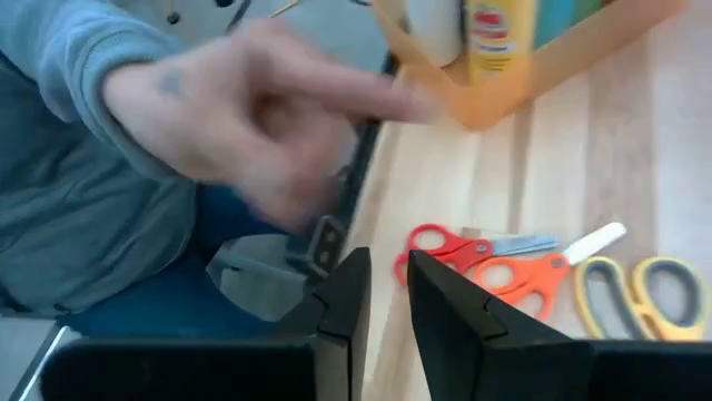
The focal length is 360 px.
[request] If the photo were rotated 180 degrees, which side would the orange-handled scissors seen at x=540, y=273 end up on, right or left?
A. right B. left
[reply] B
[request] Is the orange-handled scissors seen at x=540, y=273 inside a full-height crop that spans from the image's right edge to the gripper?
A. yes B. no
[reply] A
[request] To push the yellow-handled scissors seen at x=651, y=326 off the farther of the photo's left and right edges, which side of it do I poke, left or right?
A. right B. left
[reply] A
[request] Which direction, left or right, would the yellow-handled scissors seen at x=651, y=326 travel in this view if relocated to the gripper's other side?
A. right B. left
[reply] B
